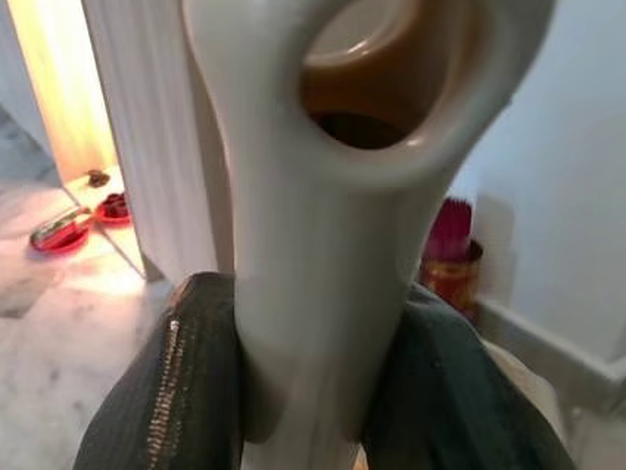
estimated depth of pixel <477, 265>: 103.9 centimetres.
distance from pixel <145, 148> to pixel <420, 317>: 104.6 centimetres.
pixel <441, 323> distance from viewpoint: 8.1 centimetres.
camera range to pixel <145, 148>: 106.5 centimetres.
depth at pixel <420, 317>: 8.2 centimetres.
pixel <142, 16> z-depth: 88.0 centimetres.
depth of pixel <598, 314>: 97.1 centimetres.
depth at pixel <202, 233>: 98.5 centimetres.
